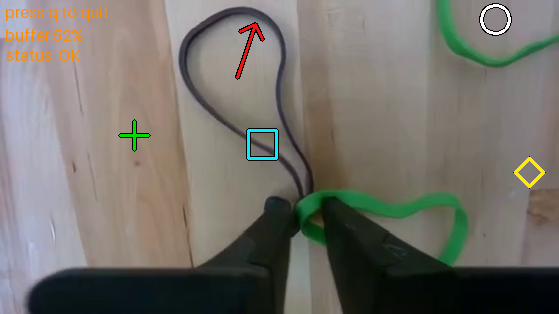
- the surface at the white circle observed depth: 10 cm
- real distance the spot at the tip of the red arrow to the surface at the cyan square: 4 cm
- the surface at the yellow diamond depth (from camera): 11 cm
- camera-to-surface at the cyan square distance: 10 cm
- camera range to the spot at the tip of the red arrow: 10 cm
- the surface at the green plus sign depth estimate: 10 cm
